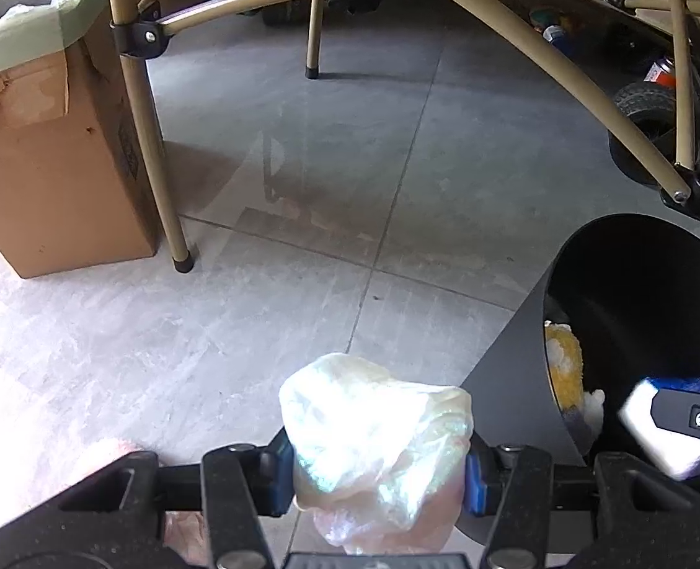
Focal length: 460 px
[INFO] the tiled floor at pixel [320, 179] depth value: 62.6 cm
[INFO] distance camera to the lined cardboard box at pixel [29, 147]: 34.2 cm
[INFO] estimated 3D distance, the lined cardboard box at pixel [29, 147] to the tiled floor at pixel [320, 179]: 38.4 cm
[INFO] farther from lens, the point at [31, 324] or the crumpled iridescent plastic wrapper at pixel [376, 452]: the point at [31, 324]
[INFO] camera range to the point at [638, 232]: 27.7 cm
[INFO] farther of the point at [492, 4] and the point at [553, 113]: the point at [553, 113]
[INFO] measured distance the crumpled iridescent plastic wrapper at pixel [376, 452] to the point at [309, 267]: 44.6 cm
